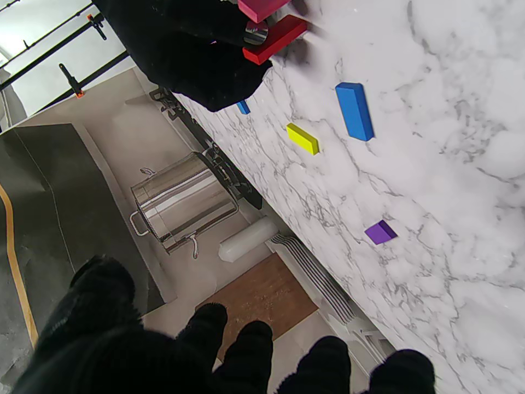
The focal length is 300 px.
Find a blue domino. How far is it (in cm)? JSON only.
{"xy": [354, 110], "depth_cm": 21.3}
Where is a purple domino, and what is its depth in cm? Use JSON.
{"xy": [381, 232], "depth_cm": 30.3}
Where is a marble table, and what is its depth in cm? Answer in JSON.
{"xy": [458, 180], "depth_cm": 18.0}
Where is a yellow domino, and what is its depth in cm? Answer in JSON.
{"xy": [302, 139], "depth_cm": 32.1}
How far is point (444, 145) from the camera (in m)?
0.17
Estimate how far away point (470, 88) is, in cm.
13.8
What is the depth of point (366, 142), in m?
0.24
